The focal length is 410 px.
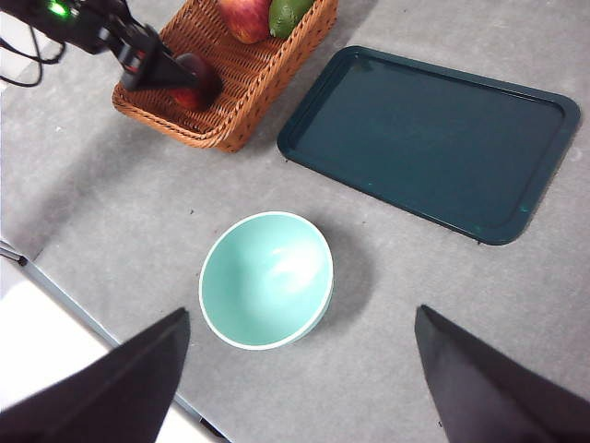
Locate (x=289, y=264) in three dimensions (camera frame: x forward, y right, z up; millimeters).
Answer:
(409, -12, -44)

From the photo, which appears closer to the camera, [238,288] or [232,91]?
[238,288]

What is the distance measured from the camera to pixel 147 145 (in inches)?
21.23

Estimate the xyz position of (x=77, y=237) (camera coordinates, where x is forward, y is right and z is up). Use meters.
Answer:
(0.504, -0.271, -0.021)

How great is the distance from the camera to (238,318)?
385 mm

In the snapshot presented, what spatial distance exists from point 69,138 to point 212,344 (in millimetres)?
391

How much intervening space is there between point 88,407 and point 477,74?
1.515 ft

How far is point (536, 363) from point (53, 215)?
0.551 m

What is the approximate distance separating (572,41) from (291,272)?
1.203ft

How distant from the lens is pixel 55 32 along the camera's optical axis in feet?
1.250

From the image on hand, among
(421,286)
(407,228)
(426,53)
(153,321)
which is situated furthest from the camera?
(426,53)

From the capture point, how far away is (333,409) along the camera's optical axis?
1.113ft

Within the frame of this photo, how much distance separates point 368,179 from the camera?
417 millimetres

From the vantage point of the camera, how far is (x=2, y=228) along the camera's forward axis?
0.552 meters

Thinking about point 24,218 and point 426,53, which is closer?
point 426,53

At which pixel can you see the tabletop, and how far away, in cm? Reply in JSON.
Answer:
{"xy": [387, 278], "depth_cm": 37.3}

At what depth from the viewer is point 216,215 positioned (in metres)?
0.460

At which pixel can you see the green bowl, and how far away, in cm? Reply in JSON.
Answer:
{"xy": [265, 280], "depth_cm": 40.4}

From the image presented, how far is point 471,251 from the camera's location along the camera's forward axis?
1.185 feet
